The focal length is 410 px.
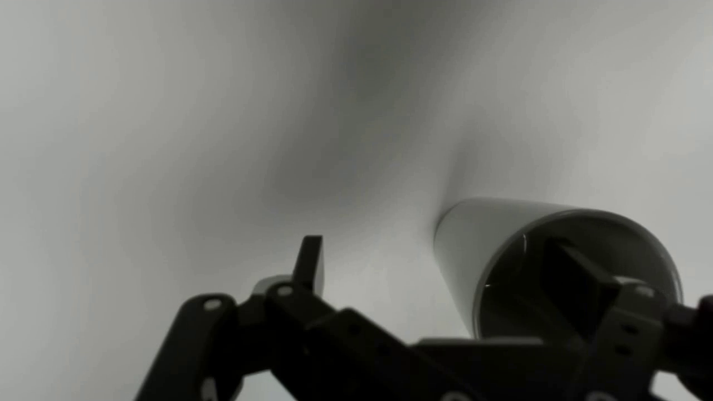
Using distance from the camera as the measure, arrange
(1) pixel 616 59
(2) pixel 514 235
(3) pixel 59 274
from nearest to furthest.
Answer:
(2) pixel 514 235 < (1) pixel 616 59 < (3) pixel 59 274

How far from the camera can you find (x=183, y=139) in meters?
0.277

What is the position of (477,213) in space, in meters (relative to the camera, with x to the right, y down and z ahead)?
(0.065, 0.006, 0.226)

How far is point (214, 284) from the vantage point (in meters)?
0.291

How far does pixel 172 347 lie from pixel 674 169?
32.2cm

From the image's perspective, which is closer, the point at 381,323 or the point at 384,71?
the point at 384,71

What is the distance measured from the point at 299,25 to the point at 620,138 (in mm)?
227

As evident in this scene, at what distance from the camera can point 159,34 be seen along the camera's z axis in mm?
268

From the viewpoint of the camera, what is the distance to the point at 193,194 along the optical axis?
0.282m

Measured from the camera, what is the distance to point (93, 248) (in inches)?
11.31

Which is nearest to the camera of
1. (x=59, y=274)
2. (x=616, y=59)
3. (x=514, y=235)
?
(x=514, y=235)

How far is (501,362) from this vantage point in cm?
9.0

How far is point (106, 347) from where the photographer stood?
29.7cm

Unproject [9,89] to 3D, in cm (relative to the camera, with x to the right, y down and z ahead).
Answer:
(-23.4, -7.5, 27.3)

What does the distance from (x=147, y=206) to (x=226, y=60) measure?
11.4cm

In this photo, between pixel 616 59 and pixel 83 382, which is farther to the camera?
pixel 83 382

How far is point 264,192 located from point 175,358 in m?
0.199

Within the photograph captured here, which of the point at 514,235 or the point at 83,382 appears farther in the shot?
the point at 83,382

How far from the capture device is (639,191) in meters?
0.281

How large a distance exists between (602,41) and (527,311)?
18.2 cm

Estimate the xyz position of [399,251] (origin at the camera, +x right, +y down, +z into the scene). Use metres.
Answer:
(0.029, 0.035, 0.287)

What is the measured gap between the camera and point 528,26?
267 mm
